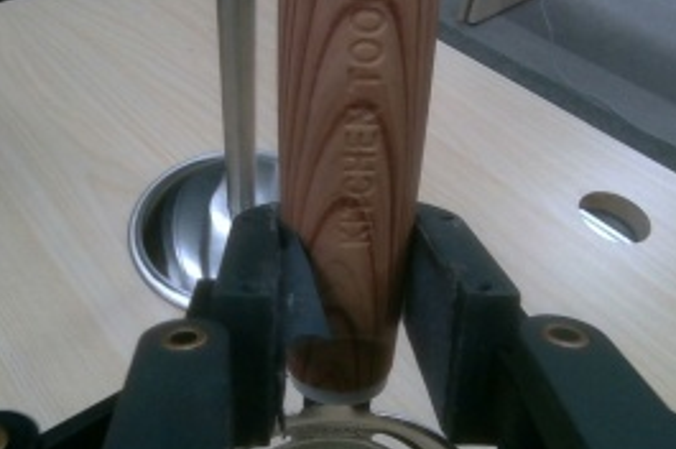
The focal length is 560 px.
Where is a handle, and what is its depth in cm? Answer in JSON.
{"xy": [360, 123], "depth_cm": 8.5}
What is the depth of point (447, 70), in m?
0.509
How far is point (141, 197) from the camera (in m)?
0.383
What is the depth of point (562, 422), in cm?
5.8
